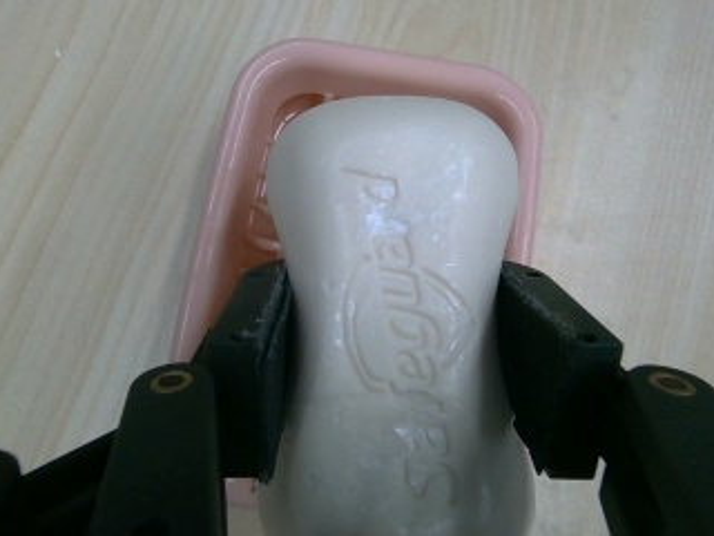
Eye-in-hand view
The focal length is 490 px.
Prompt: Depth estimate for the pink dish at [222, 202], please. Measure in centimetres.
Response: 12.7 centimetres

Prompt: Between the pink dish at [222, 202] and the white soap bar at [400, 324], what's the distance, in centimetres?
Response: 7.3 centimetres

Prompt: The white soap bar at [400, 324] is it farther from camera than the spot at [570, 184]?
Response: No

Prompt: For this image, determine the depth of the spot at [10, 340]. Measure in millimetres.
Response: 149 millimetres

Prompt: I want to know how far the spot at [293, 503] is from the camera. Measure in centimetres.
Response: 7.1 centimetres

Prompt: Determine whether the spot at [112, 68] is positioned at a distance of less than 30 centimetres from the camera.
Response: Yes

